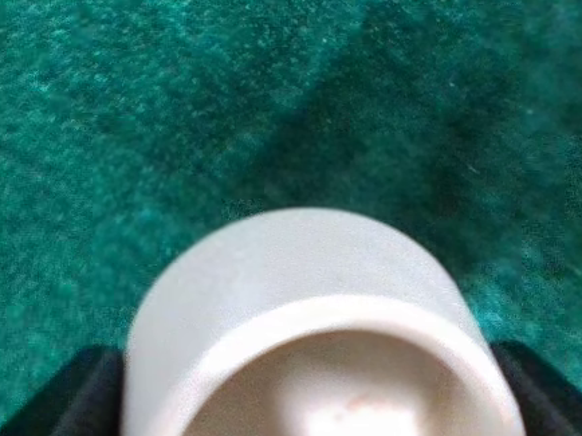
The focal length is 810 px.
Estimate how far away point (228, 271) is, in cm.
10.1
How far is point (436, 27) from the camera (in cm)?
16.9
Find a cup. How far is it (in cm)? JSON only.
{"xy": [313, 378], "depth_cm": 11.7}
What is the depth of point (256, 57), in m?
0.172
